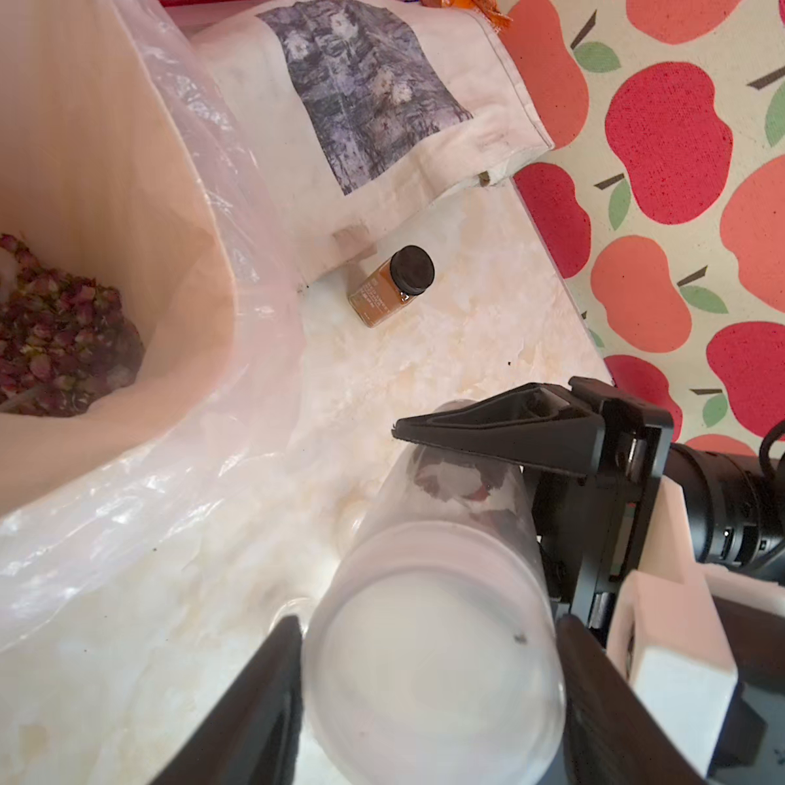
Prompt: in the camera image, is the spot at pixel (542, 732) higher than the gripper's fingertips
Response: No.

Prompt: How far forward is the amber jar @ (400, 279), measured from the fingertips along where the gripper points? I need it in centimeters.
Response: Around 35 cm forward.

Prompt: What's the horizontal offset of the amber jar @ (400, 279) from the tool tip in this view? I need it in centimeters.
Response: About 3 cm to the left.

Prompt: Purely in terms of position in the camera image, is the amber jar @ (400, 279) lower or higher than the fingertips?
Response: In the camera image, the amber jar @ (400, 279) appears higher than the fingertips.

